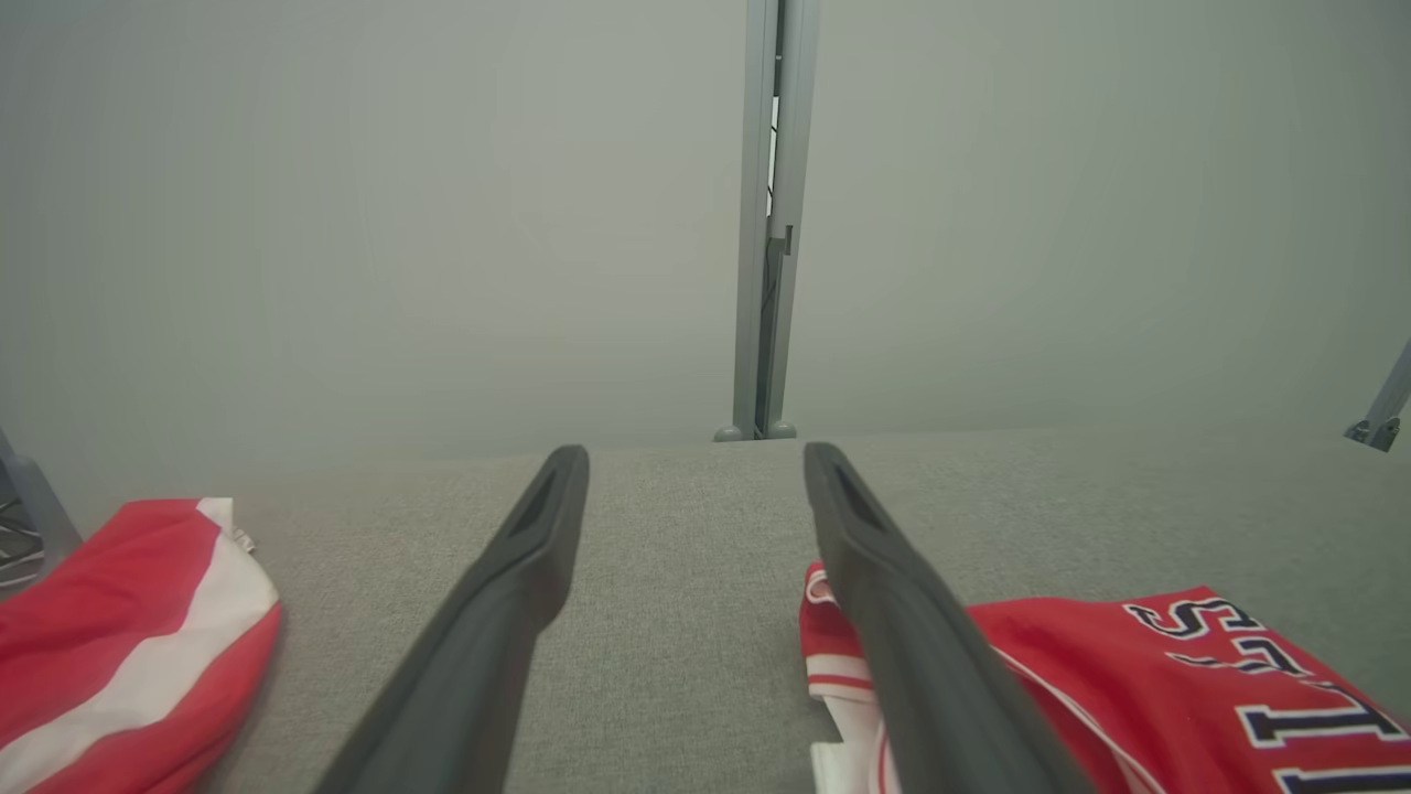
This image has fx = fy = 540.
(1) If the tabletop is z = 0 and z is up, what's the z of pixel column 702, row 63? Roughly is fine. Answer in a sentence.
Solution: It's 313 millimetres up.
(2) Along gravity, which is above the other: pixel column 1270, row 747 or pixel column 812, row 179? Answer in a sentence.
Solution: Pixel column 812, row 179 is higher.
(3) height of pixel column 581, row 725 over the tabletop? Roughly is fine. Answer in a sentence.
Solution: Its height is 0 millimetres.
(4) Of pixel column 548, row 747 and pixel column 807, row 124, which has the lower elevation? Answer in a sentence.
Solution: Pixel column 548, row 747 is lower.
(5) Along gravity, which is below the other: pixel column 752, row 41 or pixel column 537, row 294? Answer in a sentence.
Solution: Pixel column 537, row 294 is lower.
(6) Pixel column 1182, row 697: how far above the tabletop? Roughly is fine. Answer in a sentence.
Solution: Its height is 38 millimetres.
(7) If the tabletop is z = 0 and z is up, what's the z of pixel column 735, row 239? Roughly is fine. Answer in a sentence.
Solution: Its height is 137 millimetres.
